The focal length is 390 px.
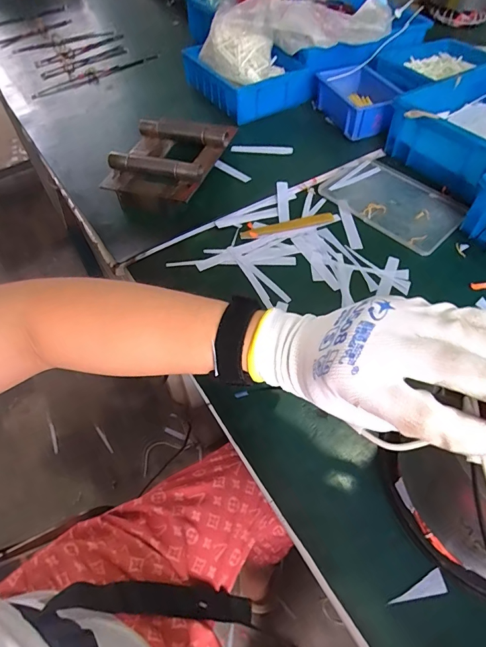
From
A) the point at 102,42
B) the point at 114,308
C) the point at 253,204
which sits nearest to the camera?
the point at 114,308

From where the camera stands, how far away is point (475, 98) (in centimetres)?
66.0

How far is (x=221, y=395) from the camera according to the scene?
0.35m

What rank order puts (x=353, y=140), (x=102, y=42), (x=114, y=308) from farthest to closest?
(x=102, y=42) → (x=353, y=140) → (x=114, y=308)

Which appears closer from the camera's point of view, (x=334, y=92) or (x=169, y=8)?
(x=334, y=92)

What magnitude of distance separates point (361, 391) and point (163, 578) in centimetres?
39.3

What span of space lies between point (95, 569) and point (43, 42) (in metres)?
1.12

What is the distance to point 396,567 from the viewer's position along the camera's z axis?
0.31 metres

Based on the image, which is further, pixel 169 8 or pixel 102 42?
pixel 169 8

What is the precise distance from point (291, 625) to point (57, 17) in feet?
5.35

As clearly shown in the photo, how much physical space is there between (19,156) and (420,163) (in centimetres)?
175.6

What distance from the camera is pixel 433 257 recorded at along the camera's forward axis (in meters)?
0.50

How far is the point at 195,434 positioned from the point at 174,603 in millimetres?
757

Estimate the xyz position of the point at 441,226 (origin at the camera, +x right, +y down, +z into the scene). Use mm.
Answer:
(270, -132, 526)

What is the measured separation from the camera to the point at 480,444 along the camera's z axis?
0.630 ft

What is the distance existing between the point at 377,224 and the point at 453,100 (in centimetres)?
29.6

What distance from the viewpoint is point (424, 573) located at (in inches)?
11.94

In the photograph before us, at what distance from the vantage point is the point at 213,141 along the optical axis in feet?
1.88

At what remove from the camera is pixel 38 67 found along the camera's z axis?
86.1 centimetres

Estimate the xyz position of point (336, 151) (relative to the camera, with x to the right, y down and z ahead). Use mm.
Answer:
(150, -274, 620)

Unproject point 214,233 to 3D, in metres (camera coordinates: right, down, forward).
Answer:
(-0.039, -0.120, 0.519)

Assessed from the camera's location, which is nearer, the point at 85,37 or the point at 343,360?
the point at 343,360

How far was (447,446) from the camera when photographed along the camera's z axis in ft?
0.63
